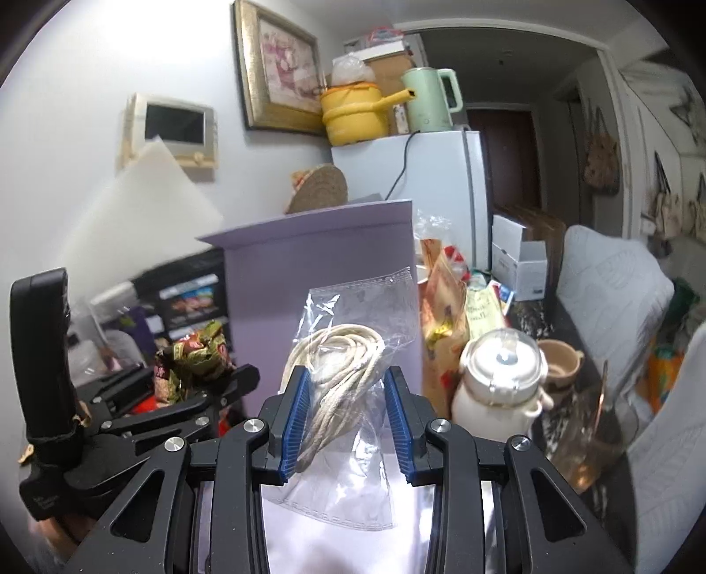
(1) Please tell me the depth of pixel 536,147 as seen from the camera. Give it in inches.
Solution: 96.5in
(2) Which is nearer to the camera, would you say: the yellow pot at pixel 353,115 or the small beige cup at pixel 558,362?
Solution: The small beige cup
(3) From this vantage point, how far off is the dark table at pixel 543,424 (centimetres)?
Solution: 27.9cm
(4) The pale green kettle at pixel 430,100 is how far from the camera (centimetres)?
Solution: 67.2cm
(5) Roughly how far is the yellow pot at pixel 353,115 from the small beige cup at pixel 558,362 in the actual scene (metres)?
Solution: 0.864m
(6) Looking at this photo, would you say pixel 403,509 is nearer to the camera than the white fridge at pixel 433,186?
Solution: Yes
